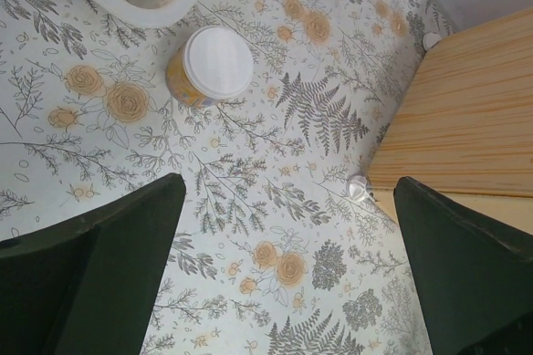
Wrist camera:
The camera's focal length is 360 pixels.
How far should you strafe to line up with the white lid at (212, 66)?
6.8 cm to the left
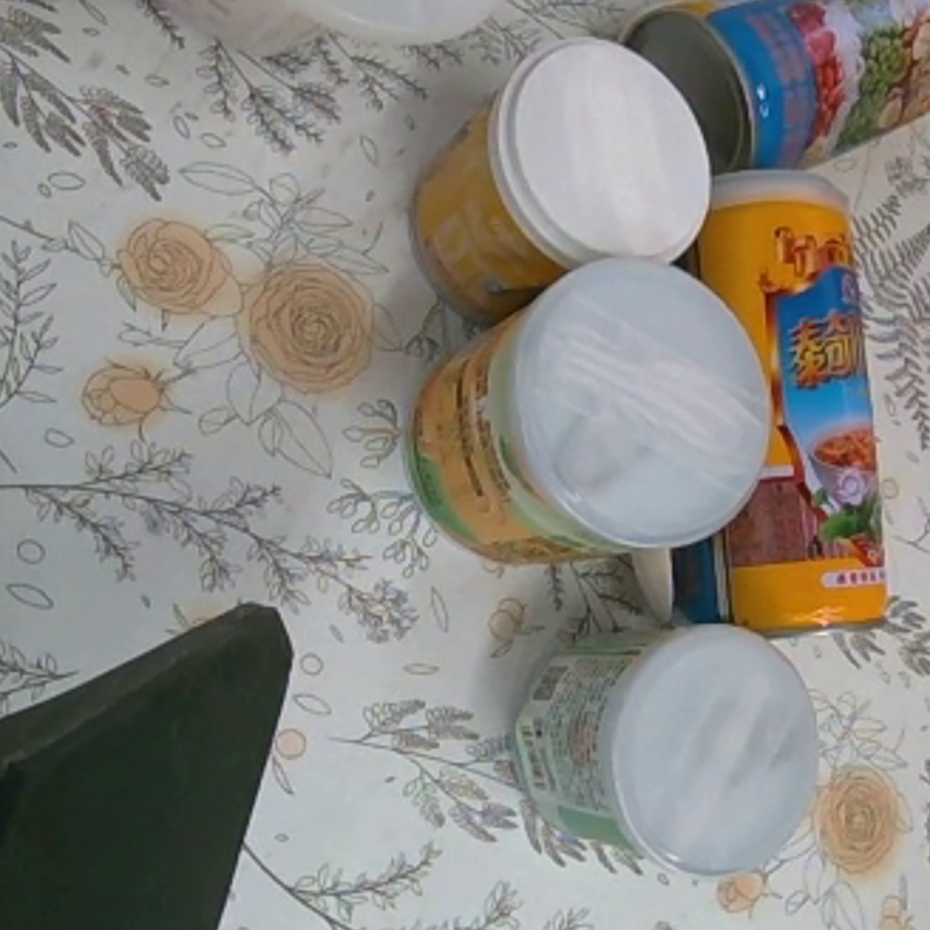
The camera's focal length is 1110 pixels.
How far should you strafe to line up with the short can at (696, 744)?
2.1 cm to the right
